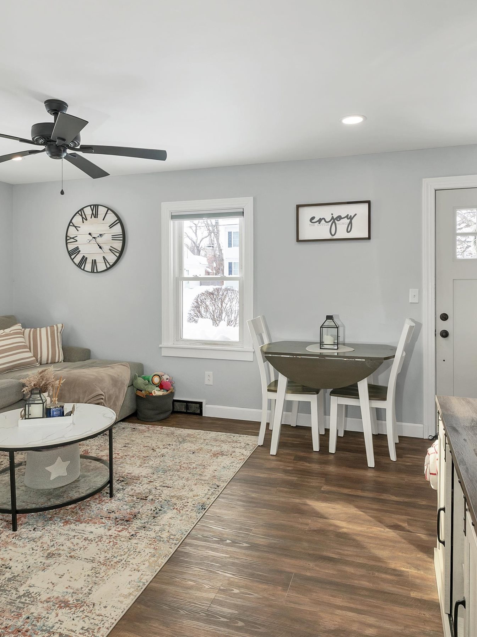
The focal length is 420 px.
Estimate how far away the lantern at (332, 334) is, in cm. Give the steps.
Endpoints: (331, 314), (329, 349)
True size: about 28.8 cm
Apparent size = sqrt((331 - 329)^2 + (349 - 314)^2) = 35 px
Distance from the camera = focal length * true size / apparent size = 420 * 28.8 / 35 = 345.6 cm
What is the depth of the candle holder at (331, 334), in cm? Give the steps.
Endpoints: (330, 314), (330, 349)
True size: about 28.8 cm
Apparent size = 349 - 314 = 35 px
Distance from the camera = focal length * true size / apparent size = 420 * 28.8 / 35 = 345.6 cm
